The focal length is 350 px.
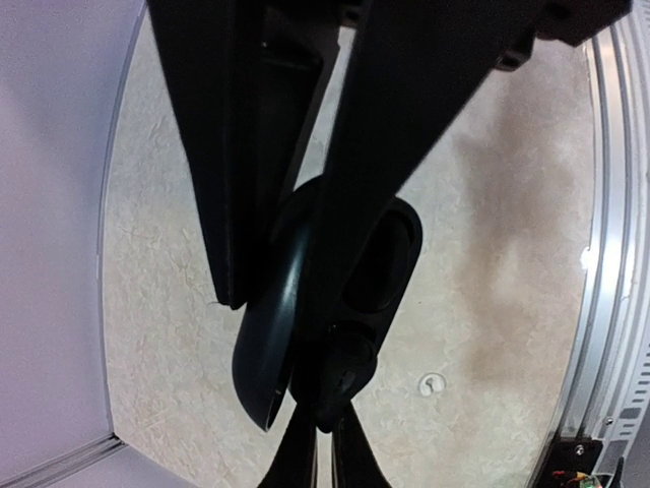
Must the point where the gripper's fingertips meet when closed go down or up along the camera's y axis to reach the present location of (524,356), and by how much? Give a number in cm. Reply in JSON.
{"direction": "down", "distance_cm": 6.9}

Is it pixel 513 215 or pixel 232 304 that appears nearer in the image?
pixel 232 304

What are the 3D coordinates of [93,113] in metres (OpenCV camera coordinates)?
(-0.414, -0.228, 0.505)

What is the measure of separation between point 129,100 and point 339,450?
24.83 inches

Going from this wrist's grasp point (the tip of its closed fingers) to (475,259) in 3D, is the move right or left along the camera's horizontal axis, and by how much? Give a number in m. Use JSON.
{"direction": "right", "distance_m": 0.154}

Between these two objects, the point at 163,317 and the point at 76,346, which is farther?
the point at 76,346

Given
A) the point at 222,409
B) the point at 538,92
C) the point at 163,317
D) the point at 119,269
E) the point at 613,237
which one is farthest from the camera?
the point at 119,269

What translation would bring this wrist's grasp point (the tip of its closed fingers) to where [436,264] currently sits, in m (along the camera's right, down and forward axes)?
(0.116, -0.027, 0.247)

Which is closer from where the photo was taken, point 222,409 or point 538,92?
point 538,92

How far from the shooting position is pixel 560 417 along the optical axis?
0.286m

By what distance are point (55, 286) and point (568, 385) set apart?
2.480 feet

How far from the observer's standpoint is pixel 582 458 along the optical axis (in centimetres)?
26.4

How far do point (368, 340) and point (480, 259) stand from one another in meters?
0.277

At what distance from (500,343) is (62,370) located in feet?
2.283

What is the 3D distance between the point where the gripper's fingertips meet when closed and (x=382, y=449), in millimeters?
340

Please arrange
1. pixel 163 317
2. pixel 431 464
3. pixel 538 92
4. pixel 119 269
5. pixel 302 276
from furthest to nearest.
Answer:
pixel 119 269 > pixel 163 317 > pixel 431 464 > pixel 538 92 > pixel 302 276

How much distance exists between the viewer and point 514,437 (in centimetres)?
30.4

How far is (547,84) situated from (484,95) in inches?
2.97

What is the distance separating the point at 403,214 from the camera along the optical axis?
0.080 meters

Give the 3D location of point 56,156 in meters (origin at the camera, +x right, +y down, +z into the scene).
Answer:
(-0.446, -0.139, 0.450)

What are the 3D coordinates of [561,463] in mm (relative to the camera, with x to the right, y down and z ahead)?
(274, 257, 273)

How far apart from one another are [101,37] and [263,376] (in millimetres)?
696

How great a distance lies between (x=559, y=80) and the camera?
28.6 cm

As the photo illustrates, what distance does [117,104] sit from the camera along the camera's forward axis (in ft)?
1.746

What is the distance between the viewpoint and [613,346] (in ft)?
0.874

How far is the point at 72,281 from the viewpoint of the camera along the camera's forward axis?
0.508 metres

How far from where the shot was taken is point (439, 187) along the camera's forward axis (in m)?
0.338
